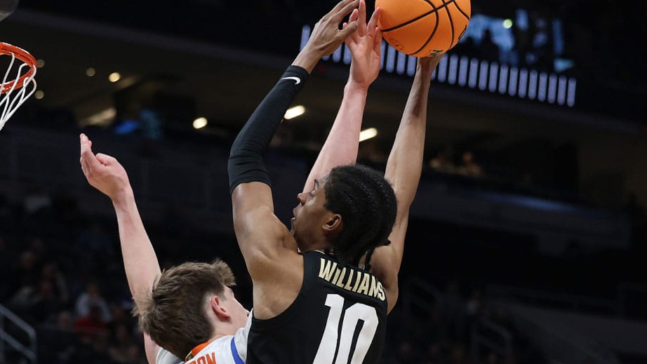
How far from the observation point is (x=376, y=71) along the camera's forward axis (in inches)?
126

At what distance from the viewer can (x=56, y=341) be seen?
10.0m

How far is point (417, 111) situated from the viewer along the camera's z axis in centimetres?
329

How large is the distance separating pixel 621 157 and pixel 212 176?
8647 millimetres

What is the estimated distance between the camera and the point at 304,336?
2.58 m

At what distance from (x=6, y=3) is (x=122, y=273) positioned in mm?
10932

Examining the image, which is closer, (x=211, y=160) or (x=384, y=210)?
(x=384, y=210)

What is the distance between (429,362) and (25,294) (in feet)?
14.7

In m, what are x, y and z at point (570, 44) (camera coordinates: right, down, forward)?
(4.05, -2.26, 19.61)

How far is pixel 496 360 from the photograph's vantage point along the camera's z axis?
1432 centimetres

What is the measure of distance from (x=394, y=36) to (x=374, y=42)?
150 millimetres

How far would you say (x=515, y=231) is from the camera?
782 inches

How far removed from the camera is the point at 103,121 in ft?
63.5

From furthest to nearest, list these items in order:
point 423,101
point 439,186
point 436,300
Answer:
point 439,186
point 436,300
point 423,101

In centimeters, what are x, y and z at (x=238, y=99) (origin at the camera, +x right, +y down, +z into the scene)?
(-142, -139, 1990)

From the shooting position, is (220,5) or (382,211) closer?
(382,211)

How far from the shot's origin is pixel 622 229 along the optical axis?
20.4 m

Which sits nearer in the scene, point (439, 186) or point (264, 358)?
point (264, 358)

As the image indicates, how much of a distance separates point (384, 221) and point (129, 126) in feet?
48.2

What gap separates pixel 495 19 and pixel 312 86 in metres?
3.42

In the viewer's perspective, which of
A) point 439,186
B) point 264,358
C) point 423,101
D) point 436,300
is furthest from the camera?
point 439,186

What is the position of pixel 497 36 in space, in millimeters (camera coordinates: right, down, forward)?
(2819, -2349, 19275)

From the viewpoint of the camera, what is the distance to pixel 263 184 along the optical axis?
261 centimetres
